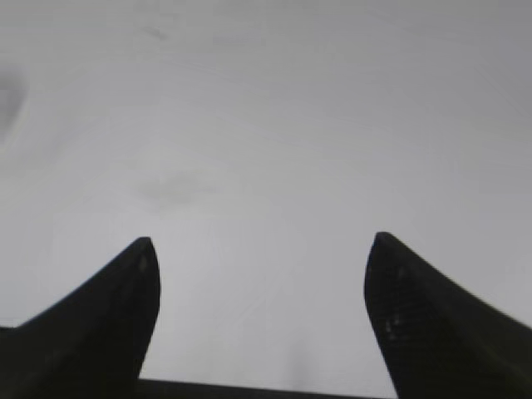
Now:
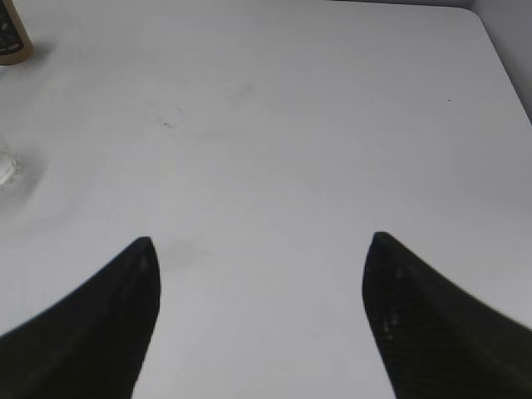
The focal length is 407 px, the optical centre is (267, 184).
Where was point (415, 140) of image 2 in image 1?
[448, 50]
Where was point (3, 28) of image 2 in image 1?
out of view
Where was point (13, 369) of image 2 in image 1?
on the gripper
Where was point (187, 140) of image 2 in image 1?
[184, 54]
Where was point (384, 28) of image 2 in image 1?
out of view
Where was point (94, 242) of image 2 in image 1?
[88, 174]
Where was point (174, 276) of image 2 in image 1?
[177, 211]
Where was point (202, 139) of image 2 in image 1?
[201, 52]
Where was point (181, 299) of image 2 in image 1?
[185, 236]
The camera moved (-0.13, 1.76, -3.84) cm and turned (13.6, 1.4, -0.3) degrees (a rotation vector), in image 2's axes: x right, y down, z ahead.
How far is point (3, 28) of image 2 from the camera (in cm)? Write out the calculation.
Same point in image 1: out of view, so can't triangulate
Depth by eye ≈ 46.5 cm
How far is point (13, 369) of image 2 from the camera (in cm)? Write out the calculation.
Same point in image 1: it moves with the camera, so can't triangulate
Depth by eye ≈ 6.1 cm
